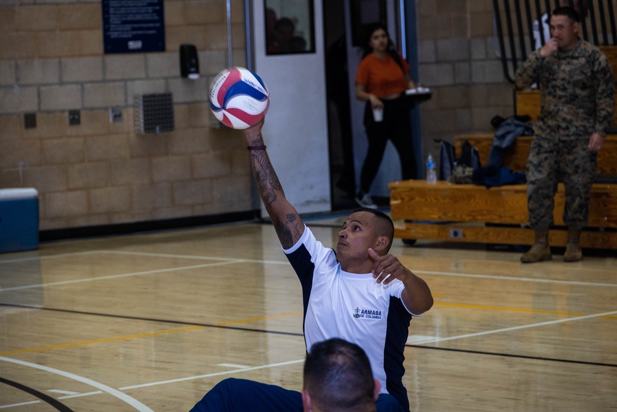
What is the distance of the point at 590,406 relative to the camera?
8758 millimetres

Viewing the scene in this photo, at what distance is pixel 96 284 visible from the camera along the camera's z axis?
16141mm

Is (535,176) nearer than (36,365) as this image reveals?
No

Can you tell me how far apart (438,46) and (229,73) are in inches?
715

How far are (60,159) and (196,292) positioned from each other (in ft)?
20.4

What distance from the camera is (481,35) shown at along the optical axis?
85.3 feet

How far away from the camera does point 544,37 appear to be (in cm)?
2231

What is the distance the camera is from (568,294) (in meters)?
14.0

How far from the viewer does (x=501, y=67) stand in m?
26.1

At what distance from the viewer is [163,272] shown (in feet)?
56.0

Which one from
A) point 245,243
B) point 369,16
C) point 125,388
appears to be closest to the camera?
point 125,388

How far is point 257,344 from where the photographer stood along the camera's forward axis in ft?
37.9

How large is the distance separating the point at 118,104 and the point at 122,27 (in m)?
0.82

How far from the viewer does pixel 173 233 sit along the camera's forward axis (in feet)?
73.3

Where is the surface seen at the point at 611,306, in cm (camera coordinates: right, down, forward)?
(194, 65, 1306)

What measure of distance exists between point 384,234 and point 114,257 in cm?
1237

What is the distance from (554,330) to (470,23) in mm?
14611

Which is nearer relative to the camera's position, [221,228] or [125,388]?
[125,388]

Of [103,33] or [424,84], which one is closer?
[103,33]

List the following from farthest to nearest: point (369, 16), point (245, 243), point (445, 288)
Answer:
point (369, 16)
point (245, 243)
point (445, 288)

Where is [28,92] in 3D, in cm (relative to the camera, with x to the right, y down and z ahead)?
(-283, -114, 2062)

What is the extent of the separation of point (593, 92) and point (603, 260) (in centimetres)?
152

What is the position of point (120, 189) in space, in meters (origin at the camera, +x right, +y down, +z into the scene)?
(-2.02, -0.18, 21.86)
